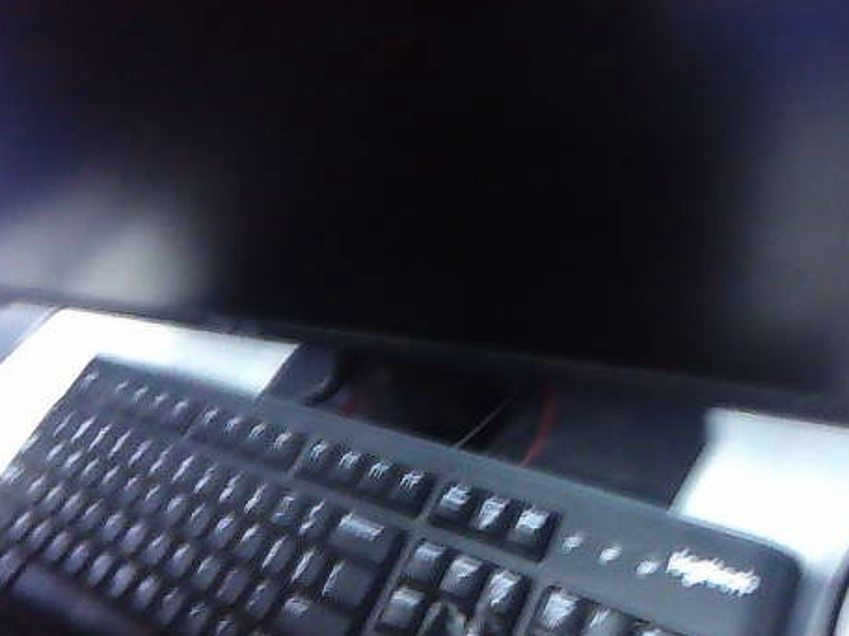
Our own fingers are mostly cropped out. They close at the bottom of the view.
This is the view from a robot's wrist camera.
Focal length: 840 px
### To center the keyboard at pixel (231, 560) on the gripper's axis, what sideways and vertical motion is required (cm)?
left by 13.6, down by 22.4

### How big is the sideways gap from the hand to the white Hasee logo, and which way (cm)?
right by 6.0

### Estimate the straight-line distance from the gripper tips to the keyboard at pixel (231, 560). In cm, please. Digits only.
32.8

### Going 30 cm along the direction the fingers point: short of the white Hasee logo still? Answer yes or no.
No.

